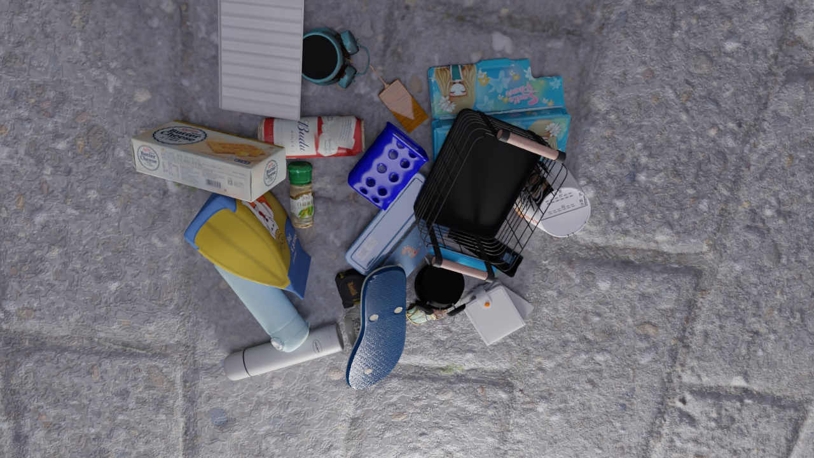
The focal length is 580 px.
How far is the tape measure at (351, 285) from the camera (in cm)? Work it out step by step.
Edges: (350, 268), (350, 307)
True size parallel to the image plane: about 7.2 cm
Size in pixels = 307 - 268 = 39 px
Depth = focal length * true size / size in pixels = 580 * 7.2 / 39 = 107.1 cm
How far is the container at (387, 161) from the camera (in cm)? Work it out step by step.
Edges: (410, 138), (364, 197)
True size parallel to the image plane: about 12.5 cm
Size in pixels = sqrt((410 - 364)^2 + (197 - 138)^2) = 75 px
Depth = focal length * true size / size in pixels = 580 * 12.5 / 75 = 96.7 cm
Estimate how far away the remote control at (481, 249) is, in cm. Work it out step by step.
Edges: (449, 229), (516, 271)
True size parallel to the image plane: about 14.4 cm
Size in pixels = sqrt((516 - 449)^2 + (271 - 229)^2) = 79 px
Depth = focal length * true size / size in pixels = 580 * 14.4 / 79 = 105.7 cm
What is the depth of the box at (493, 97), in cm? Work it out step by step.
Edges: (432, 115), (570, 115)
True size parallel to the image plane: about 22.9 cm
Size in pixels = 570 - 432 = 138 px
Depth = focal length * true size / size in pixels = 580 * 22.9 / 138 = 96.2 cm
